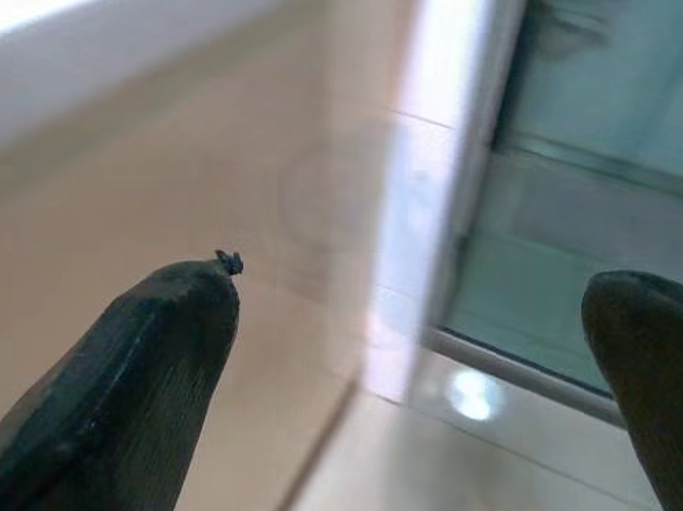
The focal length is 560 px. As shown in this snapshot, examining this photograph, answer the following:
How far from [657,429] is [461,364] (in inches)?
37.28

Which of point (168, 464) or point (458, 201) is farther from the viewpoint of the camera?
point (458, 201)

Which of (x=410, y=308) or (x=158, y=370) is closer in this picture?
(x=158, y=370)

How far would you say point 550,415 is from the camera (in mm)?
940

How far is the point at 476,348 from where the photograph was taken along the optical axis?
3.285 feet

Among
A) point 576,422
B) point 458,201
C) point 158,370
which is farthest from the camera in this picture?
point 576,422

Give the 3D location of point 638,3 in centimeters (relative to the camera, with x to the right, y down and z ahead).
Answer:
(56.5, -48.0, 101.0)

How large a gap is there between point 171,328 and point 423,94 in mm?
544

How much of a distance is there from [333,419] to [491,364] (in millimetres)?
301

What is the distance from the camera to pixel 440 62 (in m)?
0.546

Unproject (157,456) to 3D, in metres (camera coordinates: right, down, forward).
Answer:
(-0.023, 0.025, 0.072)

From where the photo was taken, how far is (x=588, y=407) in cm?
95.8

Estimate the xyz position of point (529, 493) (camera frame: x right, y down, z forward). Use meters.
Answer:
(0.293, 0.371, 0.867)

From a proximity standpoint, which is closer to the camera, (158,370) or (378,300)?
(158,370)

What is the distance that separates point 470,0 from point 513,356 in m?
0.670

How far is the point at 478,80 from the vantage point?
0.566 m

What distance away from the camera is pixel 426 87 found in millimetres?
569

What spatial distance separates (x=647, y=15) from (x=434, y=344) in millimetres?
750

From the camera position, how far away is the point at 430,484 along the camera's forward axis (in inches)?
34.22

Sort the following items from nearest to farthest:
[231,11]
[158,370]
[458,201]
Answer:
[158,370] < [231,11] < [458,201]

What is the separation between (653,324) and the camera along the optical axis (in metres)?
0.080

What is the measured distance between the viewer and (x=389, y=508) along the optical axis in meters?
0.848

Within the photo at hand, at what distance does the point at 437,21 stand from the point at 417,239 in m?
0.281
